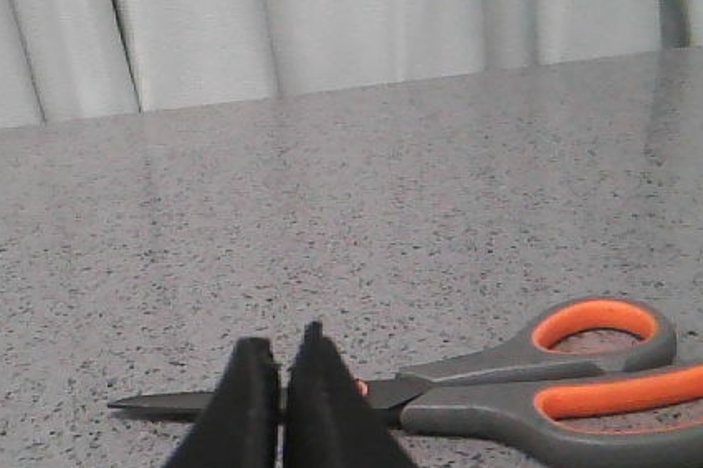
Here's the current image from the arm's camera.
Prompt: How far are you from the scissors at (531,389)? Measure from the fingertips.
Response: Around 15.5 cm, I'd say.

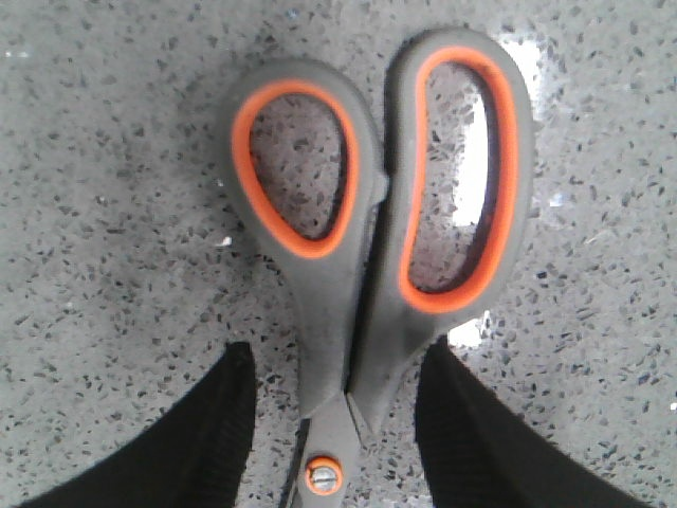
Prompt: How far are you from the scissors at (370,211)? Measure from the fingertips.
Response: Around 4.2 cm, I'd say.

